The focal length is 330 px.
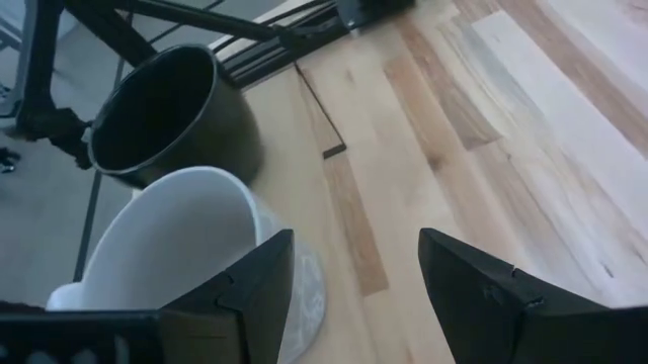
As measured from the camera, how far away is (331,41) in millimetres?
546

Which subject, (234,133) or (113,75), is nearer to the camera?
(234,133)

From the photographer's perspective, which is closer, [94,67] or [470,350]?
[470,350]

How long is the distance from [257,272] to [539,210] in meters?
0.329

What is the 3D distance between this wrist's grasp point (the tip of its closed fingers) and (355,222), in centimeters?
27.8

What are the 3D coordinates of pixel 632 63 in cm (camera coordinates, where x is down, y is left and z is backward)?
(-12.7, -32.5, -34.4)

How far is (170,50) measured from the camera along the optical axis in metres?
0.250

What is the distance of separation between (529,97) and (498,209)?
14.3 centimetres

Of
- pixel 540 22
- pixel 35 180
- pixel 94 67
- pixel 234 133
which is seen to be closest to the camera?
pixel 234 133

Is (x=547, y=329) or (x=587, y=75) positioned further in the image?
(x=587, y=75)

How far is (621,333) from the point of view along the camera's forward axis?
40 millimetres

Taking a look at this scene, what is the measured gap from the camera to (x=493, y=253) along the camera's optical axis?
314 mm

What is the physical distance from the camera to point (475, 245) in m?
0.324

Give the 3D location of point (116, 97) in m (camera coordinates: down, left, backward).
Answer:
(-0.065, 0.156, -0.244)

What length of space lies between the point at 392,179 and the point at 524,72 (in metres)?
0.203

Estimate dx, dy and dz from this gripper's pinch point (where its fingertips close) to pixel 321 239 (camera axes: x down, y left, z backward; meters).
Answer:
(0.019, 0.013, -0.115)

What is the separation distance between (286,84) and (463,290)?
0.271m

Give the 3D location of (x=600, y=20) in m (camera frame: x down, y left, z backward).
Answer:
(-0.190, -0.321, -0.379)

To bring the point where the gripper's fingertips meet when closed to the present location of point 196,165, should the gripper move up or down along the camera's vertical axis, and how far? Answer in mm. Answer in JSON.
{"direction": "up", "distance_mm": 30}

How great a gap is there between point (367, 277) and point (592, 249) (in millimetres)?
206

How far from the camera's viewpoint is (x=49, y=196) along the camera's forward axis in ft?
7.476

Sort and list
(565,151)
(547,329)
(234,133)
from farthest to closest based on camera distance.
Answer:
(565,151) > (234,133) > (547,329)

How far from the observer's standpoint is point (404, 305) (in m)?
0.324

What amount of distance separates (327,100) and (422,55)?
0.486 ft

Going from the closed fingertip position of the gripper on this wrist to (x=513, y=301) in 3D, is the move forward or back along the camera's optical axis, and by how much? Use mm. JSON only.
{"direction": "back", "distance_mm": 49}

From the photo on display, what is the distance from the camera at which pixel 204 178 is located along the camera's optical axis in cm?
17.1

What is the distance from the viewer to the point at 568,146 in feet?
1.089
